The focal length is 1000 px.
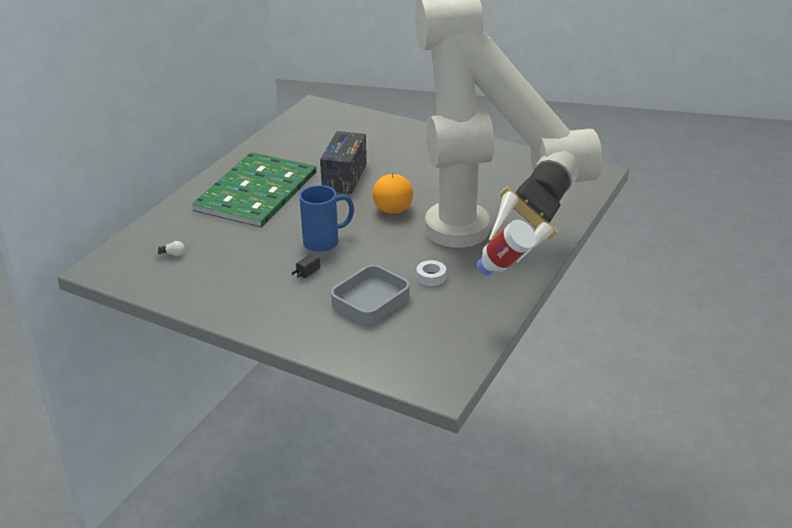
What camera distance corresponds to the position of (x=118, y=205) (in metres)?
2.059

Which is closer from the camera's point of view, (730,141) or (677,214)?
(677,214)

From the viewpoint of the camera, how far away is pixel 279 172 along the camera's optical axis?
2077mm

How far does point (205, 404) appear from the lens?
2573 mm

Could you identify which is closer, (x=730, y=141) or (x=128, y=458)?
(x=128, y=458)

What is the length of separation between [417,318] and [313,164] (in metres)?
0.577

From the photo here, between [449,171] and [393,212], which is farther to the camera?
[393,212]

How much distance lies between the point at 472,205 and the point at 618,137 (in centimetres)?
212.5

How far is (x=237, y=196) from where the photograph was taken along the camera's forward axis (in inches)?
78.74

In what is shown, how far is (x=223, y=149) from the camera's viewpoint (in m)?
2.339

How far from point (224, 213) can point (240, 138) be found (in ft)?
1.574

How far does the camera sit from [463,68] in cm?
175.6

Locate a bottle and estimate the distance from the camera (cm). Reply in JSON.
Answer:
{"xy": [506, 247], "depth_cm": 156.2}

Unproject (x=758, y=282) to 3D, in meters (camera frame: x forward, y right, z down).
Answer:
(3.045, 1.108, 0.057)

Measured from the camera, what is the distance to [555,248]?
1866 millimetres

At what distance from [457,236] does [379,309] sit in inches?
10.14

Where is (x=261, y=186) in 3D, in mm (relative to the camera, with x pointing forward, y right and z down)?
(2031, -275, -157)

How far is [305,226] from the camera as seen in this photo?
6.049 ft
